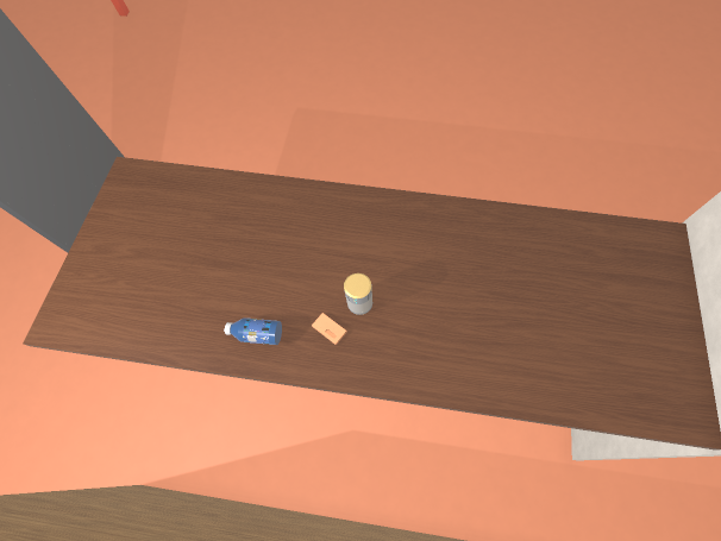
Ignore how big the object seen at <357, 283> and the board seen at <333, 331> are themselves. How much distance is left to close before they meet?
4.9cm
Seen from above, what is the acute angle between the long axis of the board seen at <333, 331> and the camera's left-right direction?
39 degrees
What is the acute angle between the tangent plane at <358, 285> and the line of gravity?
90 degrees
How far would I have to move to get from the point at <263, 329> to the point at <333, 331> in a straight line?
17.1cm
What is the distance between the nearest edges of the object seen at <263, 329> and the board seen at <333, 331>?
7.5cm
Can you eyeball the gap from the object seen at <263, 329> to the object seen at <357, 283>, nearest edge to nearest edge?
17.3cm
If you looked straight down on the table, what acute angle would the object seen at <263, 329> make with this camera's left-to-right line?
7 degrees
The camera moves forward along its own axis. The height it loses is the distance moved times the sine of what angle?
64 degrees
